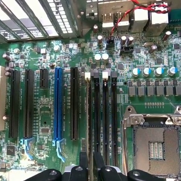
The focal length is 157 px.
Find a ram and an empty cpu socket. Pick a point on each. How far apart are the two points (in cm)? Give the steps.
Ram: pixel (87, 131), depth ≈ 19.2 cm
Empty cpu socket: pixel (158, 149), depth ≈ 18.0 cm
Offset in the image plane ≈ 8.3 cm
Depth offset = 19.2 - 18.0 = 1.2 cm
Total distance = √(offset in the image plane² + depth offset²) = √(8.3² + 1.2²) = 8.4 cm
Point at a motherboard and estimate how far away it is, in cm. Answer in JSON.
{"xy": [42, 119], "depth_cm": 20.7}
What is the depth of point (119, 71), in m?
0.197
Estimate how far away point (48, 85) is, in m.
0.209
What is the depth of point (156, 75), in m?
0.188
